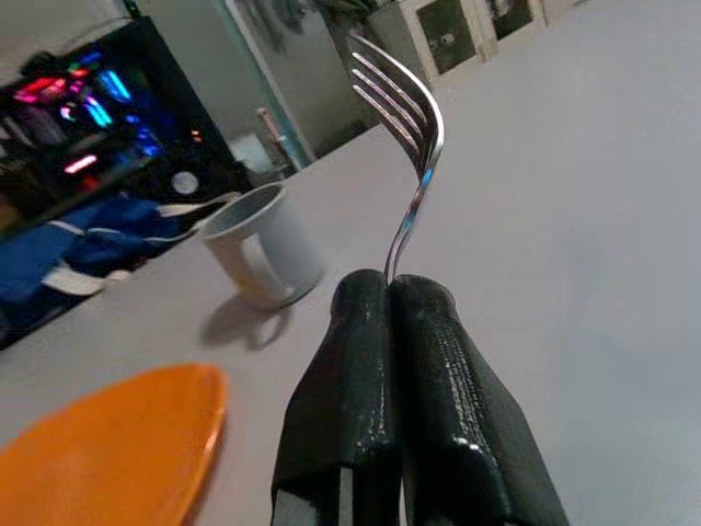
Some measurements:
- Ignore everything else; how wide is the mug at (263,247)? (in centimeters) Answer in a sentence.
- The real width of the mug at (263,247) is roughly 7.1 centimeters.
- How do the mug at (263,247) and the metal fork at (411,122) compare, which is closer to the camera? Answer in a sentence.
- Comparing how far the mug at (263,247) and the metal fork at (411,122) are from the camera, the nearer is the metal fork.
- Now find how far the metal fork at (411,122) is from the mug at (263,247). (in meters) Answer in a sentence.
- A straight line from the mug at (263,247) to the metal fork at (411,122) would be 0.224 meters long.
